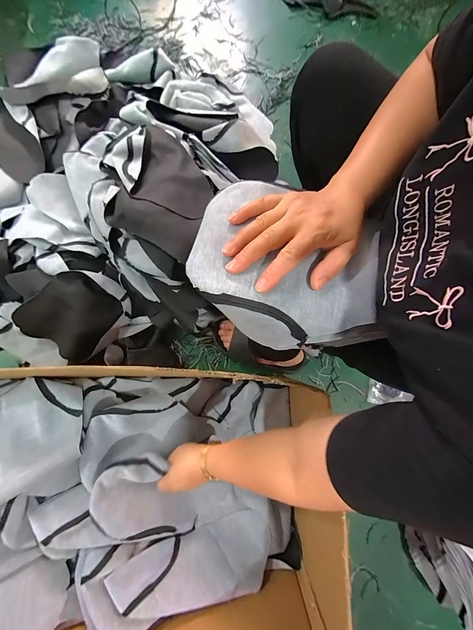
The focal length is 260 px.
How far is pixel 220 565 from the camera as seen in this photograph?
1.642ft

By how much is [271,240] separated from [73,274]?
502 mm

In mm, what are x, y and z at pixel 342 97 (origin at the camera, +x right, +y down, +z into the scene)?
(166, -339, 405)

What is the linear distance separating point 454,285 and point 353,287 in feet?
0.279

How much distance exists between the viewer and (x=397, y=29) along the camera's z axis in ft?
3.136

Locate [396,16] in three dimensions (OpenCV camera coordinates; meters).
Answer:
(0.588, -1.099, 0.955)

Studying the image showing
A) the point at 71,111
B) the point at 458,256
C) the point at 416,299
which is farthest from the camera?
the point at 71,111

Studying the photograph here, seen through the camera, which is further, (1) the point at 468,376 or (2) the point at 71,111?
(2) the point at 71,111

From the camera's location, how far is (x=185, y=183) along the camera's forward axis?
0.559 metres

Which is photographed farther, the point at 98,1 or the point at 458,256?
the point at 98,1

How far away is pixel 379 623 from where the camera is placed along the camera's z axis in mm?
608

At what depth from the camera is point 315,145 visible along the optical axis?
0.456 m

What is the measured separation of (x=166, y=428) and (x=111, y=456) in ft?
0.361

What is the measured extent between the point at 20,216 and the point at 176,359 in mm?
540

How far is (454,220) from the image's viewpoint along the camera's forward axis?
0.226 m

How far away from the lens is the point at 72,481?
490 mm

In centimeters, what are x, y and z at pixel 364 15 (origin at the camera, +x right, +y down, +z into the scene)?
(46.9, -110.2, 95.3)

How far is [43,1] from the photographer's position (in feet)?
3.108

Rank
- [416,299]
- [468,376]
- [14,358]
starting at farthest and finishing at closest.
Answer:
[14,358]
[416,299]
[468,376]

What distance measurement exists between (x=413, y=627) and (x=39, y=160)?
5.139 feet

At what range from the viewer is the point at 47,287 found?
1.841 feet

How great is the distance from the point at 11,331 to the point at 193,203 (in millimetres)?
580

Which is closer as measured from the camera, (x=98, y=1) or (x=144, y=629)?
(x=144, y=629)
